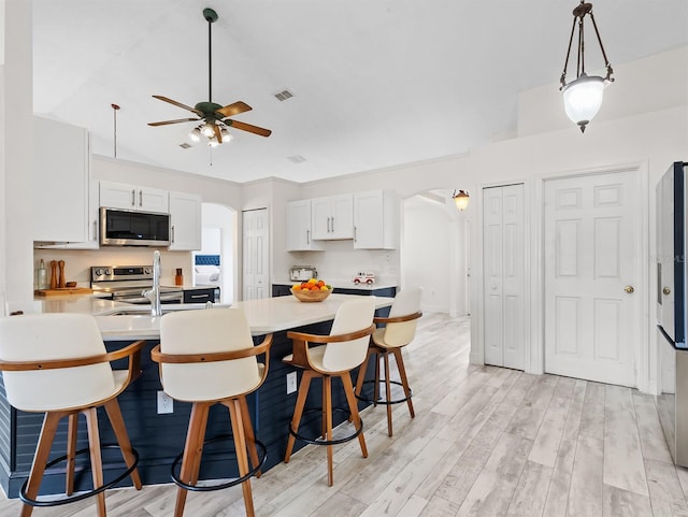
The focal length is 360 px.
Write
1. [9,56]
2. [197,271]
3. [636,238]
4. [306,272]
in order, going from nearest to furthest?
[9,56] < [636,238] < [306,272] < [197,271]

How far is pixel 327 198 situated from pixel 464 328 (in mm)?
3259

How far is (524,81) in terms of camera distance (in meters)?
3.93

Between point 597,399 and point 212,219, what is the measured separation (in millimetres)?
9548

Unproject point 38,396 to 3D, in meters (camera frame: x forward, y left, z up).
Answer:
(1.46, 1.26, -0.56)

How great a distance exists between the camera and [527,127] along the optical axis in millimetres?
4031

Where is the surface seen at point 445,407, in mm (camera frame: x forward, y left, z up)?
(2910, -831, -1222)

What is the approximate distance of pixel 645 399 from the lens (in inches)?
121

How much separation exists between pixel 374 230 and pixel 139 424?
3.73 metres

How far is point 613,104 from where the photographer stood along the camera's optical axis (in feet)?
11.6

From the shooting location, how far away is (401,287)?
5.26 m

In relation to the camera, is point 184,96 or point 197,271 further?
point 197,271

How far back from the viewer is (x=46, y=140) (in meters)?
2.46

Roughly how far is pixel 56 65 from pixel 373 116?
4.09 metres

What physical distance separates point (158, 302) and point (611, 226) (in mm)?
3904

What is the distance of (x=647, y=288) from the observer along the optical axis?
10.5 feet

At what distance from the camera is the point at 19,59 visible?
211 cm

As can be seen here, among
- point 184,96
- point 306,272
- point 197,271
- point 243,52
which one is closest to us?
point 243,52

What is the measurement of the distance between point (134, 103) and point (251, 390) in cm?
539

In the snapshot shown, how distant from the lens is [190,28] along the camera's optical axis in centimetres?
376

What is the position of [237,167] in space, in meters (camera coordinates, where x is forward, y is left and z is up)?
(7.19, 2.16, 1.85)

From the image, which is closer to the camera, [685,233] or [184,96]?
[685,233]

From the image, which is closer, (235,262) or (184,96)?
(184,96)
